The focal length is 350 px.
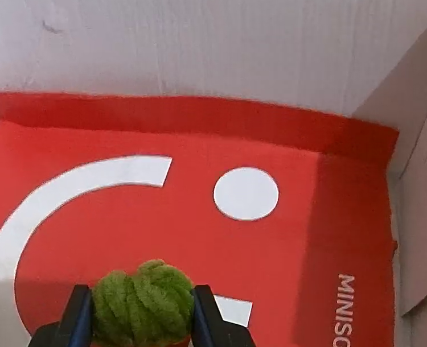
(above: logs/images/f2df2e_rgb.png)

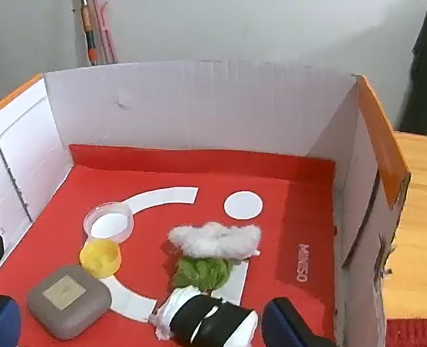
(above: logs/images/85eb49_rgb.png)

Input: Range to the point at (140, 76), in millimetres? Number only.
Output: 288
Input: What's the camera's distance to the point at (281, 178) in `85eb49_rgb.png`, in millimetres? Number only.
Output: 310
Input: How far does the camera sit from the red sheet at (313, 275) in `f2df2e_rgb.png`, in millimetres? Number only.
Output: 143
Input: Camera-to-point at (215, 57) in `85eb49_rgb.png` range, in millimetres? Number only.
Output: 1266
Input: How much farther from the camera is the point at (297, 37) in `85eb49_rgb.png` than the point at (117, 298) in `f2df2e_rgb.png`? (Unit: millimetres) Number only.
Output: 1075
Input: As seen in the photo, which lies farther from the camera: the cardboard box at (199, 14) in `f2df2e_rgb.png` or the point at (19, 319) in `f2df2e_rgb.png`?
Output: cardboard box at (199, 14) in `f2df2e_rgb.png`
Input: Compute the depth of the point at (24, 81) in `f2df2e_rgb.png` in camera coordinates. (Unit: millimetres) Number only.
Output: 194
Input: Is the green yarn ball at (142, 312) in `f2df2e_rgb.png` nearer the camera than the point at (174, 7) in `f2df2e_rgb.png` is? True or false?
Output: true
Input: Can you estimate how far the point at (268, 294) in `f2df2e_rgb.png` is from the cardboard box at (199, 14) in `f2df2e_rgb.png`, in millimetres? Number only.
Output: 128
